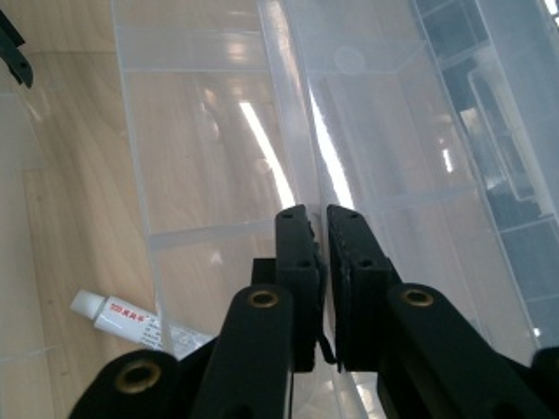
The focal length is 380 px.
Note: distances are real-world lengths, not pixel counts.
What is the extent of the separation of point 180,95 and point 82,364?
21.1 cm

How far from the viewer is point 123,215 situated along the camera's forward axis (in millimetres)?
274

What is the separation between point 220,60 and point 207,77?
0.023 m

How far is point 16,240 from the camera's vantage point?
247mm

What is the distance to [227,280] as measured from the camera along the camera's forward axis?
0.942 feet

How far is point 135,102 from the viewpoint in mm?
300

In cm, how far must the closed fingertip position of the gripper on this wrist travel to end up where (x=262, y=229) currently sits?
19.6

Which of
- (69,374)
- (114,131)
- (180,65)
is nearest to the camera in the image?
(69,374)

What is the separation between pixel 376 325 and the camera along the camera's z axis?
78 millimetres

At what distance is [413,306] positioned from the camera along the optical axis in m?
0.068

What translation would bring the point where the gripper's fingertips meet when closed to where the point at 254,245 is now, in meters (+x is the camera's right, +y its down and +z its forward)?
(-0.030, 0.022, 0.189)

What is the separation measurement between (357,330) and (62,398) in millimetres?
233

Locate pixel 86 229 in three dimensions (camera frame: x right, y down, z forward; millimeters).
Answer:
(-133, 14, 263)

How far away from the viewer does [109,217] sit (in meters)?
0.271

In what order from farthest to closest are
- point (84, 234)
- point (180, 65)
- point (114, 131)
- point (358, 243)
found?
1. point (180, 65)
2. point (114, 131)
3. point (84, 234)
4. point (358, 243)

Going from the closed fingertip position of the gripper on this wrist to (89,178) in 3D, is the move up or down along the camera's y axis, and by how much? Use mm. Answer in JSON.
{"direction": "up", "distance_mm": 28}

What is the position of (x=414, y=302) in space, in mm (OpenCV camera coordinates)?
(25, 17, 70)

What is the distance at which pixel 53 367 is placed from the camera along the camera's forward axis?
0.773ft

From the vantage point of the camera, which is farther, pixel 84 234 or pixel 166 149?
pixel 166 149

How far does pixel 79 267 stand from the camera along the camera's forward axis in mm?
256

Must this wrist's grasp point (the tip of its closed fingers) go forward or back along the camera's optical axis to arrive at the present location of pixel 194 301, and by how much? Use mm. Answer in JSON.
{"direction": "forward", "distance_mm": 163}

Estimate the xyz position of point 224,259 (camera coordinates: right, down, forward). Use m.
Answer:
(-0.042, 0.038, 0.291)

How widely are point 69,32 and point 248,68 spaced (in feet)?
0.476

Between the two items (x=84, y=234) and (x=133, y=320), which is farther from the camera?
(x=84, y=234)

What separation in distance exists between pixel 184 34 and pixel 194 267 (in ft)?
0.670

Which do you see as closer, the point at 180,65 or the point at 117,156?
the point at 117,156

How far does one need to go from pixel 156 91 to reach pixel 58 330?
19.0 centimetres
